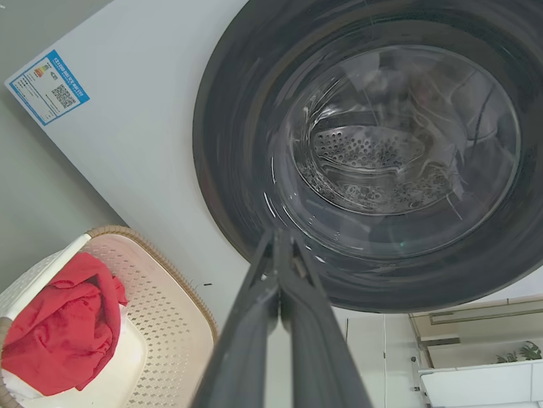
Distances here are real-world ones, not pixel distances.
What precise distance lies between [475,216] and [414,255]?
10.5 centimetres

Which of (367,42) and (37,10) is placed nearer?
(367,42)

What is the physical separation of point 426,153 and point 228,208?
28.1 cm

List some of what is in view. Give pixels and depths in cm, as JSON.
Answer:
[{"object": "laundry basket", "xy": [166, 345], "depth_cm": 53.2}]

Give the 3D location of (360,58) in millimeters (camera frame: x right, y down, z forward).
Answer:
(94, -153, 343)

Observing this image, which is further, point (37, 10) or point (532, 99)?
point (37, 10)

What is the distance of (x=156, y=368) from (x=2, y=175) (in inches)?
15.00

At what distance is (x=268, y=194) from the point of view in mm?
451

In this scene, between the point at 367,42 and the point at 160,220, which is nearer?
the point at 367,42

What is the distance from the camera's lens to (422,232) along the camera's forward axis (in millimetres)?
485

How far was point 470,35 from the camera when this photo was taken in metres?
0.30

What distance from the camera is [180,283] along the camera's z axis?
18.50 inches

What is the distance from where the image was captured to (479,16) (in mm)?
281

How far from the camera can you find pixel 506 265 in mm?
413

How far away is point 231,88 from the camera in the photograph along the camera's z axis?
1.210 ft

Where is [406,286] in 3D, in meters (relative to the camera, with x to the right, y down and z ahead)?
(0.212, 0.130, 0.486)

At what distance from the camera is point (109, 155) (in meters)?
0.48

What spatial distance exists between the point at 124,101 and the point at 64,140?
0.13 metres
